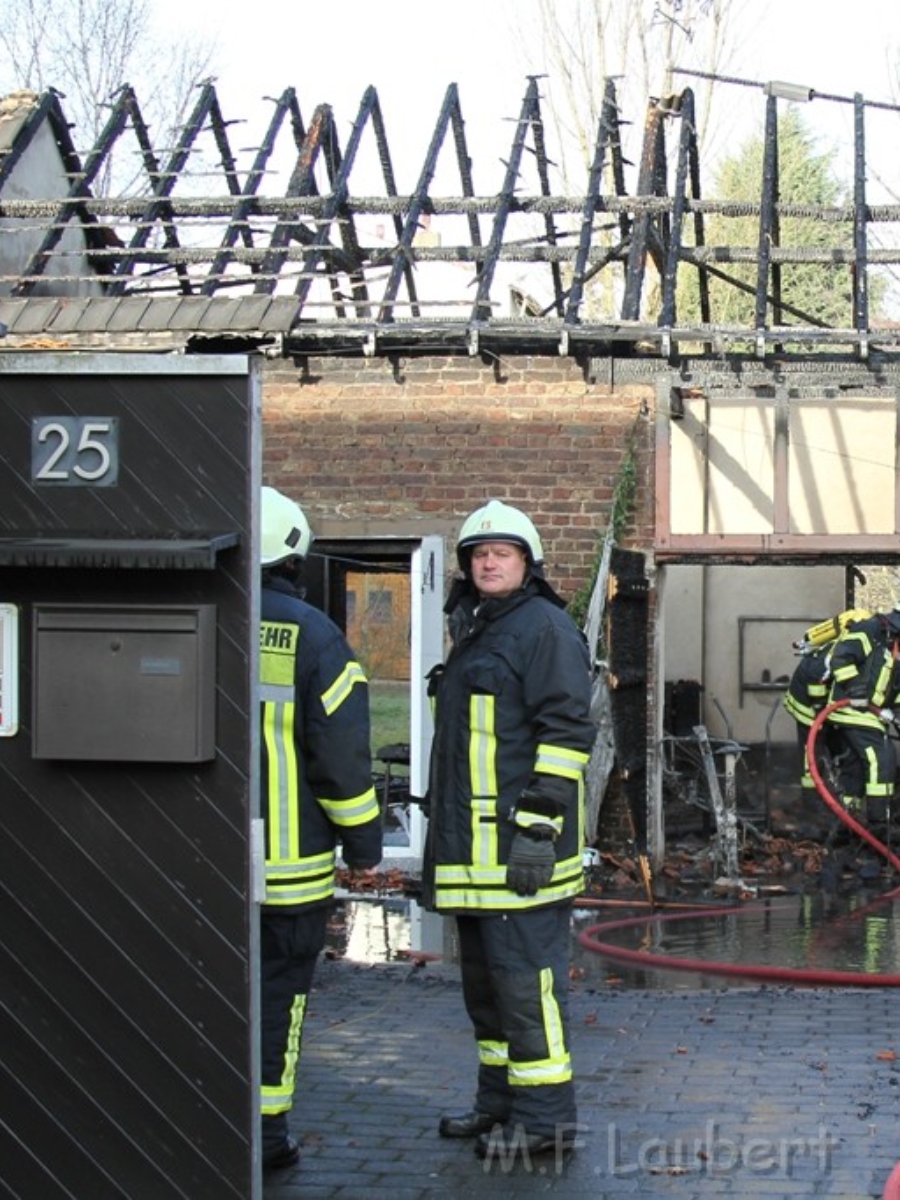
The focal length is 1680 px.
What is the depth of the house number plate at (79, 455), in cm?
411.7
